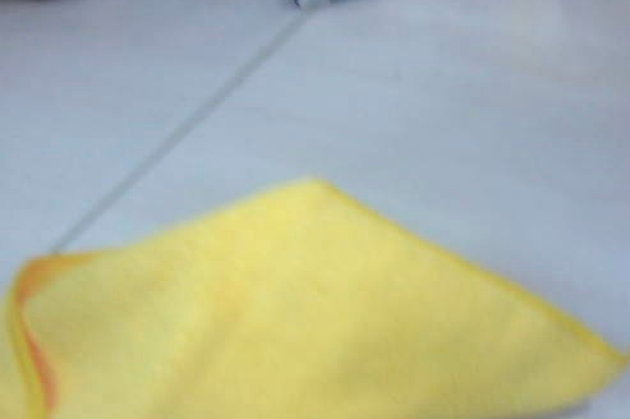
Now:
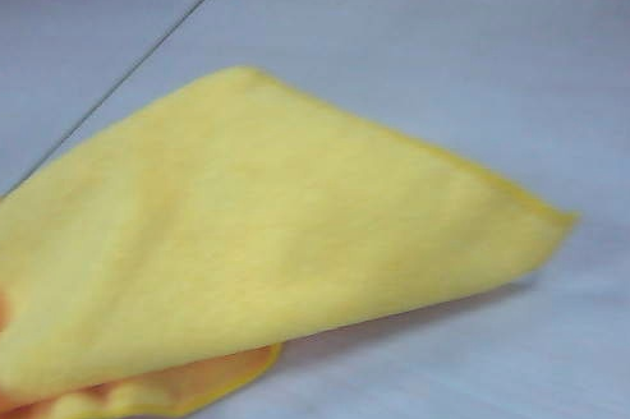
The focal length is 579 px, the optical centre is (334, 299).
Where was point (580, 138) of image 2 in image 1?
out of view
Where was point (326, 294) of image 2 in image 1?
[381, 412]
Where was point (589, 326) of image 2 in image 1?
out of view
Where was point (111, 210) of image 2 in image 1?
[178, 309]
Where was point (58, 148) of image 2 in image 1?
[110, 199]
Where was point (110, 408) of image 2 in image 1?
out of view
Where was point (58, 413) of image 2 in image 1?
out of view
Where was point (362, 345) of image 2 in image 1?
out of view
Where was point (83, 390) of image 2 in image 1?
out of view
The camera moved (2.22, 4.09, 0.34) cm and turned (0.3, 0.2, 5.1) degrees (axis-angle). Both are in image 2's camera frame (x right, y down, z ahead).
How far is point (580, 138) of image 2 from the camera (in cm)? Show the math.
Same point in image 1: out of view, so can't triangulate
Estimated depth: about 27.0 cm
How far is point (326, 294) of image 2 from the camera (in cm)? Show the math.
Same point in image 1: (381, 412)
Lens distortion: small
Corrected for the turn = (381, 412) rotated by (-0.3, -0.2, -5.1) degrees = (389, 411)
Shift in y = 411 - 294 = 117 px
Pixels from centre = 411 - 299 = 112 px
Depth = (focal length * move down - pixels from centre * move ahead) / shift = (579 * 4.09 - 112 * 0.34) / 117 = (2368.11 - 38.08) / 117 = 2330.03 / 117 = 19.9 cm
